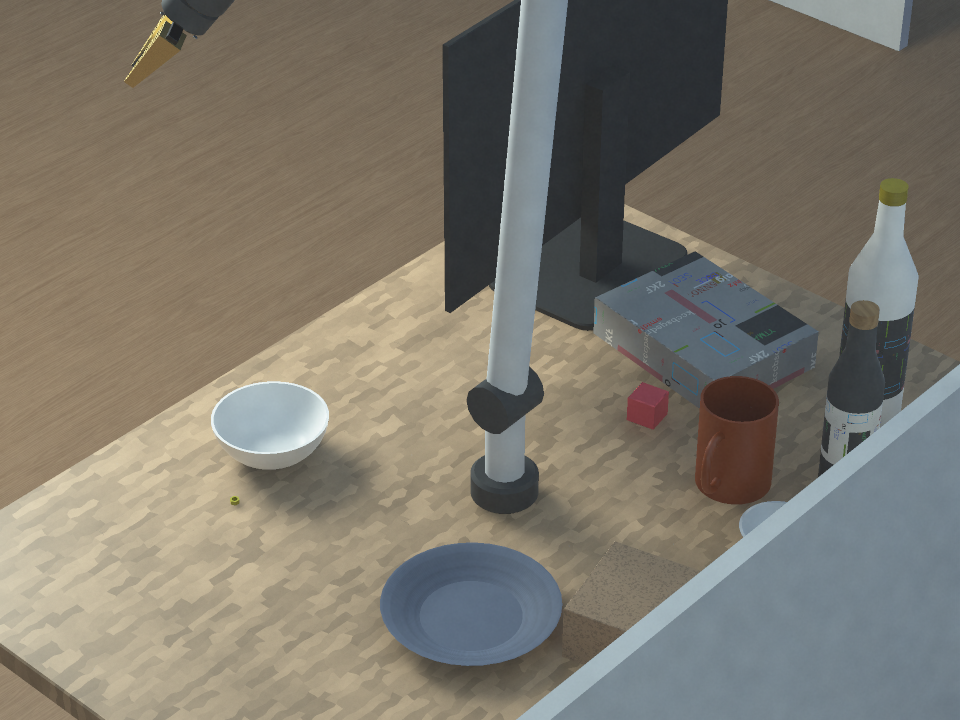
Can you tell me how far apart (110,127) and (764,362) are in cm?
250.0

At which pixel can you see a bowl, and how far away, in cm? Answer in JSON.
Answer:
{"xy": [270, 424], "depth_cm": 272.0}

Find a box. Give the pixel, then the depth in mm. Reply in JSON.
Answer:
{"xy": [703, 328], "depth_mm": 2792}

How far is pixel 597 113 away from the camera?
110.45 inches

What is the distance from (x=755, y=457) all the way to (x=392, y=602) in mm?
428

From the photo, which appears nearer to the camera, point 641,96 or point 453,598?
point 453,598

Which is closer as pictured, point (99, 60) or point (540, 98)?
point (540, 98)

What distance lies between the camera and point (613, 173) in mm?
2877

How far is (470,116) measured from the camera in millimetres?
2626

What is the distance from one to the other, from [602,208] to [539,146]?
0.570m

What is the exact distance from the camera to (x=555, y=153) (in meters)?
2.803

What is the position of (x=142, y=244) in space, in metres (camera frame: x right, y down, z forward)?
(-0.645, -0.221, 4.603)

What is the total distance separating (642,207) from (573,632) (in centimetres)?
238.9

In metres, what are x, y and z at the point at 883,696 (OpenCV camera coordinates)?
(0.405, 0.337, 2.414)

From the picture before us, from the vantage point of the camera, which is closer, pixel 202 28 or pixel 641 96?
pixel 202 28

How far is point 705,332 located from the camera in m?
2.786

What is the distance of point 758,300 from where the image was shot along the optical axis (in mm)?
2838

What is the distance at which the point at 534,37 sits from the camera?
2246 millimetres

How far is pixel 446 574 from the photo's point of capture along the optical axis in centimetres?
251.5
